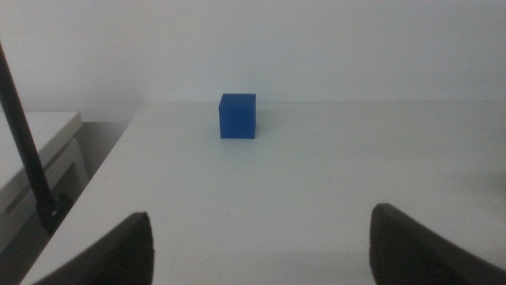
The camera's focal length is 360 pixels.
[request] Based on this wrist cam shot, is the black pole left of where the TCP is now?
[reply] yes
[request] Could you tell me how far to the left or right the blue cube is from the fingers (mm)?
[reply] left 24 mm
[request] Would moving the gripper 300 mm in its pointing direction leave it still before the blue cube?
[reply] yes
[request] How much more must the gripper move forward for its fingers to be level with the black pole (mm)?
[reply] 295 mm
